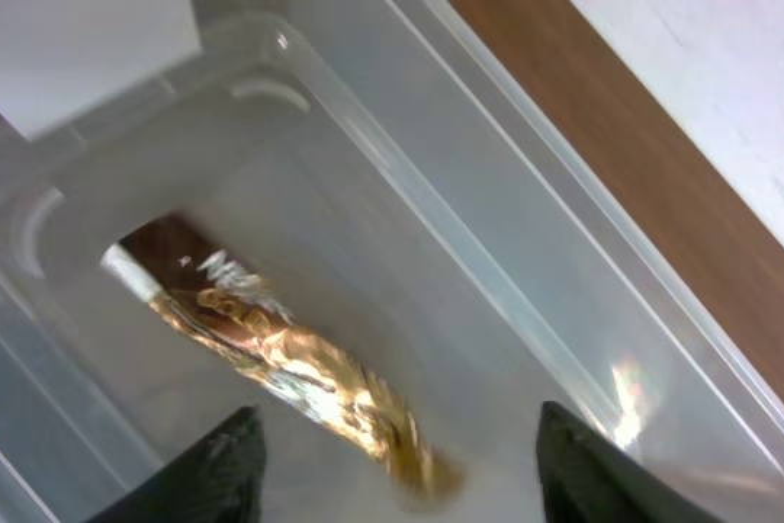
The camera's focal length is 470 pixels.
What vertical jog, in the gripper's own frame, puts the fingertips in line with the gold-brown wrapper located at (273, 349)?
You'd move 0.044 m down.
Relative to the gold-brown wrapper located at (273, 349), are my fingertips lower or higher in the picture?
In the picture, the fingertips appear lower than the gold-brown wrapper located at (273, 349).
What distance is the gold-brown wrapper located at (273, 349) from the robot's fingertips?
The fingertips are 0.111 m from the gold-brown wrapper.
